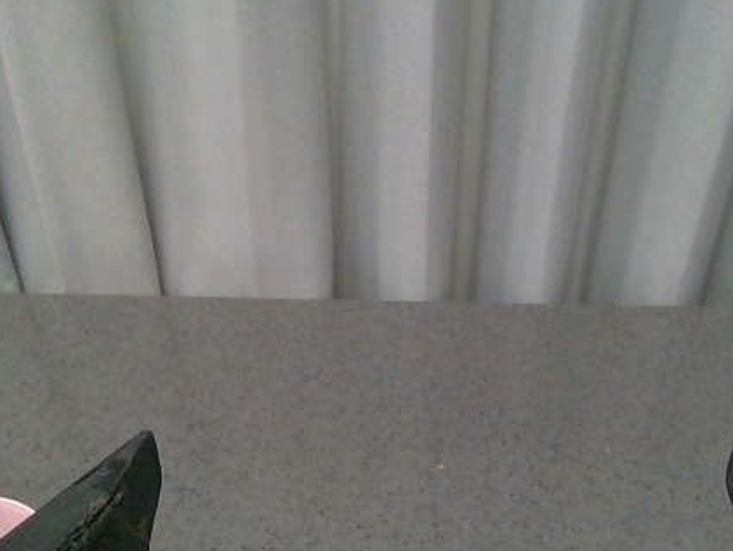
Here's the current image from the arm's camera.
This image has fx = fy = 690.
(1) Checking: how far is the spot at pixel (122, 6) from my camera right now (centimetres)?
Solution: 57.8 centimetres.
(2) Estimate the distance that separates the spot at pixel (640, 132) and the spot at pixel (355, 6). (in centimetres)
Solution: Roughly 28.7 centimetres.
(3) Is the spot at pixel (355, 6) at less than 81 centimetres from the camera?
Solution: Yes
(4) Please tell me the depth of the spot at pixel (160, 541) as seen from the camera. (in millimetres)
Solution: Close to 436 millimetres.
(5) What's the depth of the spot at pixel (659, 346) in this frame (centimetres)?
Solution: Maybe 62.5 centimetres.
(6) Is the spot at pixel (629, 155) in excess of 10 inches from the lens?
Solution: Yes
